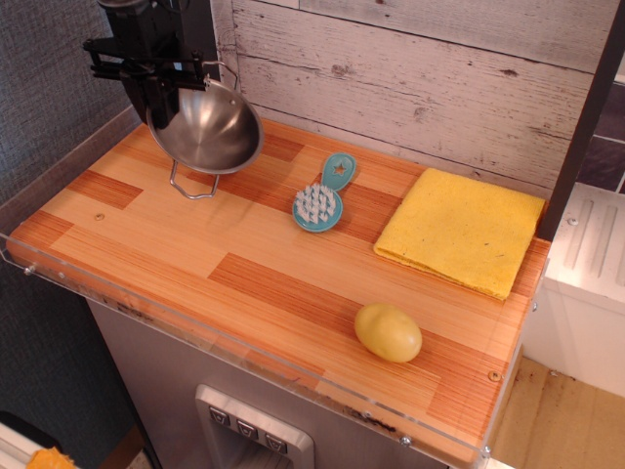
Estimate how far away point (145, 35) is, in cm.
43.7
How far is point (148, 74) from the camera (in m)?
0.469
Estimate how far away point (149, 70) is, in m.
0.471
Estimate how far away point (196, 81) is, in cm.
45.9
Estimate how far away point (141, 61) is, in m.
0.451
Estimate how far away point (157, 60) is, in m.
0.449
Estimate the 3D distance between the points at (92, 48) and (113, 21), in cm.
4.2
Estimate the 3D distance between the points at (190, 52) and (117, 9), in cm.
6.0
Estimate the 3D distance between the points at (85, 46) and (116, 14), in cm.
5.6
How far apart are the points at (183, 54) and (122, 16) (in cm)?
4.9
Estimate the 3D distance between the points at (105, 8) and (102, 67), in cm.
7.1
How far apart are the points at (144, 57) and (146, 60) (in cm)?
0.3
